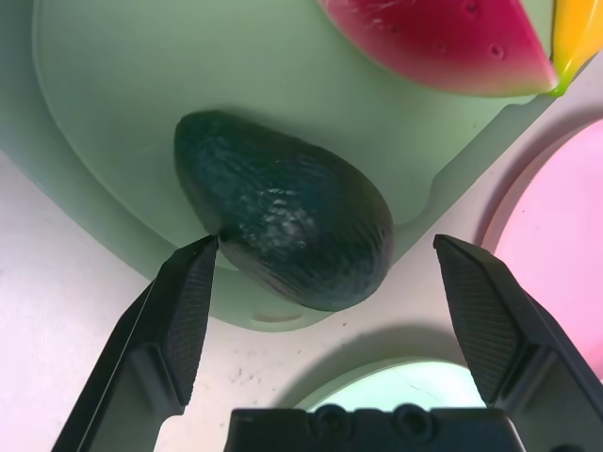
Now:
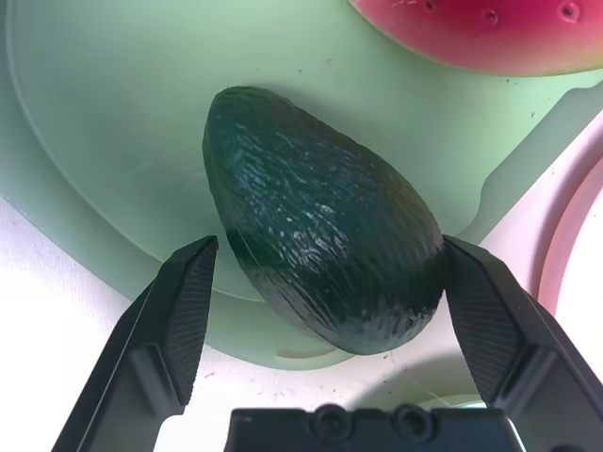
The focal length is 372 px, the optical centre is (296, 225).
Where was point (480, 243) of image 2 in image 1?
[430, 230]
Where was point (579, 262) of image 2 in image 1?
[509, 249]
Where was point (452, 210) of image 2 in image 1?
[406, 201]
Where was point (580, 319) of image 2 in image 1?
hidden
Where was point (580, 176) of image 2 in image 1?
[513, 178]
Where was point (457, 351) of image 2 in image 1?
[405, 321]
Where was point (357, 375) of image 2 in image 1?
[320, 338]
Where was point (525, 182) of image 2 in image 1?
[467, 180]
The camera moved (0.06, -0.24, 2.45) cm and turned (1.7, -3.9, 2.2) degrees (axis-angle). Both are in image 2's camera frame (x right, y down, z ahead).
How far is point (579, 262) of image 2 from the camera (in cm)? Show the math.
Match in image 1: (509, 249)
Lens distortion: small
With the camera's turn undone = (509, 249) rotated by (-1.7, 3.9, -2.2) degrees = (546, 252)
Shift in x = 546 - 579 = -33 px
Pixels from centre = 546 - 296 = 250 px
Depth = (focal length · move right - pixels from centre · move ahead) / shift = (372 · 0.06 - 250 · 2.45) / (-33) = (22.32 - 612.5) / (-33) = -590.18 / (-33) = 17.9 cm
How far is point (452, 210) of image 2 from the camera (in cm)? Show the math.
Match in image 1: (406, 201)
Lens distortion: small
With the camera's turn undone = (406, 201) rotated by (-1.7, 3.9, -2.2) degrees = (433, 207)
Shift in x = 433 - 452 = -19 px
Pixels from centre = 433 - 296 = 137 px
Depth = (focal length · move right - pixels from centre · move ahead) / shift = (372 · 0.06 - 137 · 2.45) / (-19) = (22.32 - 335.65) / (-19) = -313.33 / (-19) = 16.5 cm
